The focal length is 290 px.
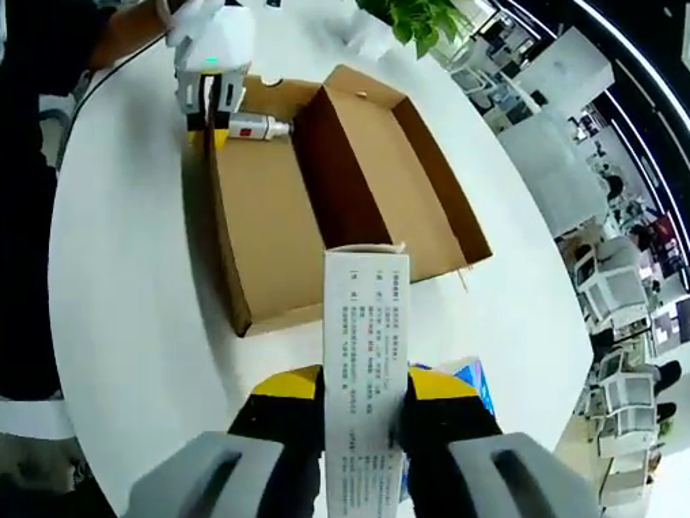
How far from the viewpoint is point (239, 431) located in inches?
2.59

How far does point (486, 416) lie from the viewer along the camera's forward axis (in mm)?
70

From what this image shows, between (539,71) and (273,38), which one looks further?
(539,71)

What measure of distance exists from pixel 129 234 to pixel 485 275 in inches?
22.18

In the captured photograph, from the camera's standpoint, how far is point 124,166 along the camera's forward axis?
0.263m

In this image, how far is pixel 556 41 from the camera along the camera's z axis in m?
2.889

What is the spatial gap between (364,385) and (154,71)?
0.544 meters

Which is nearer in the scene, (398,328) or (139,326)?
(398,328)

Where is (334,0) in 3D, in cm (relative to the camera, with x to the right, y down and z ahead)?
(-5.2, -109.1, 84.7)

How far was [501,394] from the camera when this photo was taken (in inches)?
15.85

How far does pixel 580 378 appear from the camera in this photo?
57.5 cm

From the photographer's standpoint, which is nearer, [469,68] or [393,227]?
[393,227]

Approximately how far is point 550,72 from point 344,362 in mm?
5822

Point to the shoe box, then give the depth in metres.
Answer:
(344, 195), 0.335 metres

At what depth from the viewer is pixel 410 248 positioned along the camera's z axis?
30.6 centimetres

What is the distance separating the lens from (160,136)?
11.85 inches

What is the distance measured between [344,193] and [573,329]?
80.5 centimetres

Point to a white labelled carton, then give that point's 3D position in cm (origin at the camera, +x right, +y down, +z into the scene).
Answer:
(366, 373), at (0.7, 3.7, 8.7)

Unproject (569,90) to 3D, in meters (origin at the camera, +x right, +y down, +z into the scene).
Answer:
(3.844, -2.807, 3.096)
